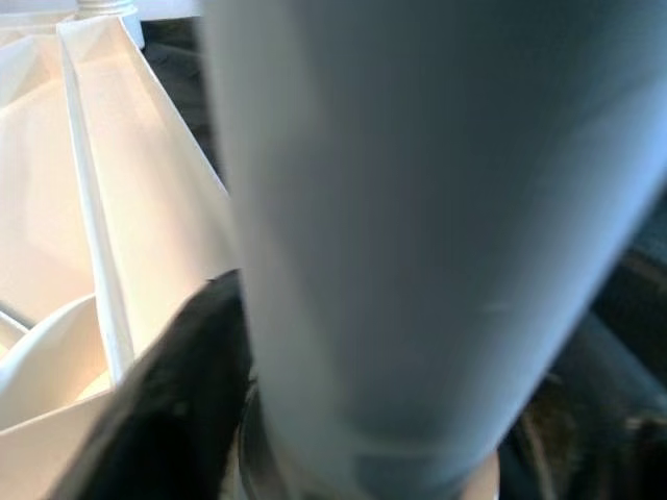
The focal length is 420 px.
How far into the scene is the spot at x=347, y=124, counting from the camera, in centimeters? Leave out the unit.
8.1
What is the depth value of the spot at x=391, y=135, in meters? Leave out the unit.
0.080
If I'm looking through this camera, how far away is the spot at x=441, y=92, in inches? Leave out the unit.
3.2
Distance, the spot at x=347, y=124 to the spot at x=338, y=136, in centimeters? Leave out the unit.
0.3
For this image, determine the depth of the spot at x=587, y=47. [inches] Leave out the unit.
3.0
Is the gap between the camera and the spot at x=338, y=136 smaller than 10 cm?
yes
